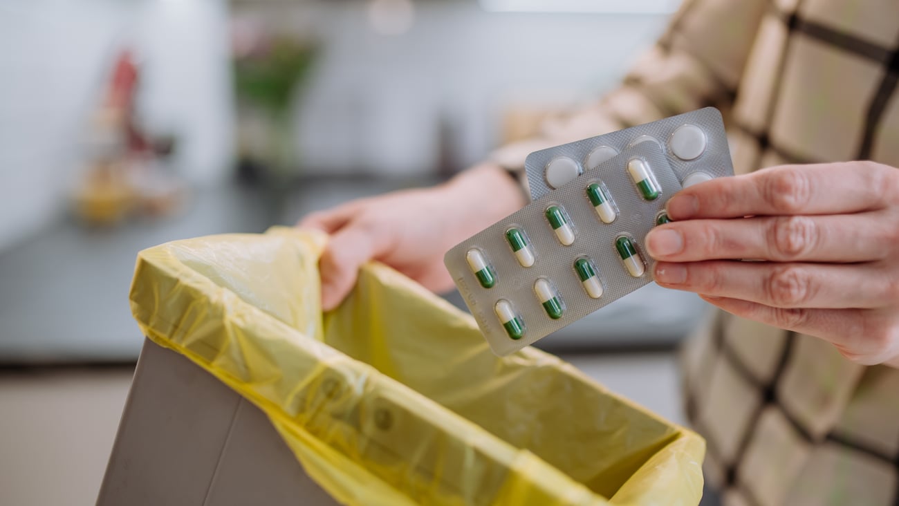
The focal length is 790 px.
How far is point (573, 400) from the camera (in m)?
0.33
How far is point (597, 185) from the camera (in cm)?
30.0
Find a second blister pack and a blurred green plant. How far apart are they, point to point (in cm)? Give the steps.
Second blister pack: pixel (669, 134), depth ≈ 30.3 cm
Blurred green plant: pixel (270, 104), depth ≈ 134.4 cm
Offset across the image ≈ 44.1 cm
Depth offset = 134.4 − 30.3 = 104.1 cm
Total distance = √(offset across the image² + depth offset²) = √(44.1² + 104.1²) = 113.1 cm
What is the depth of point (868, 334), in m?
0.29
